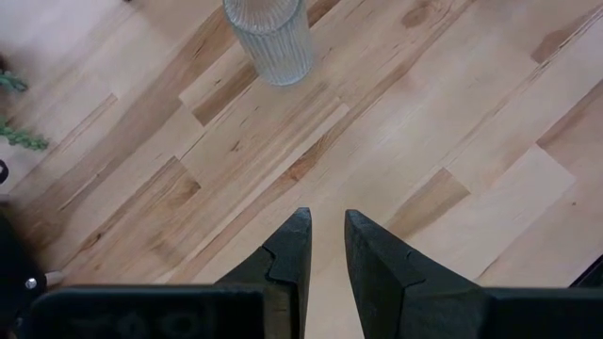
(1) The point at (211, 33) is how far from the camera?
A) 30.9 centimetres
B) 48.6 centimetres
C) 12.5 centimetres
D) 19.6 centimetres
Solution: A)
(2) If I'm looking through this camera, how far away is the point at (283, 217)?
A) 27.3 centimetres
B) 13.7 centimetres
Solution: A)
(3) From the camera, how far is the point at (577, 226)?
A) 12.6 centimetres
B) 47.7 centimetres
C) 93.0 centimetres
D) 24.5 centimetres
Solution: D)
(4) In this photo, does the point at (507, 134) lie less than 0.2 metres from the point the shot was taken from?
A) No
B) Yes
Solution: A)
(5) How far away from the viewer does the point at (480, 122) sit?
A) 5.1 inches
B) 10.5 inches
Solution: B)
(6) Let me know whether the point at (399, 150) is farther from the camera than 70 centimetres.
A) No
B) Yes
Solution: A)
